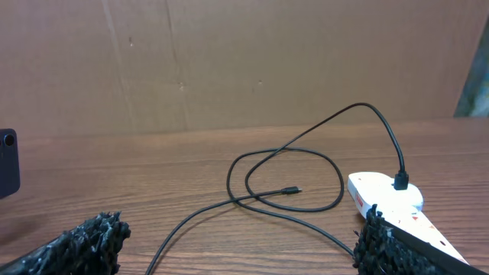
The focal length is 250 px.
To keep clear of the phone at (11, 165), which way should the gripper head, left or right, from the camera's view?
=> right
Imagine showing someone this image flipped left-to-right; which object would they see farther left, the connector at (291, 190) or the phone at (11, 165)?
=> the connector
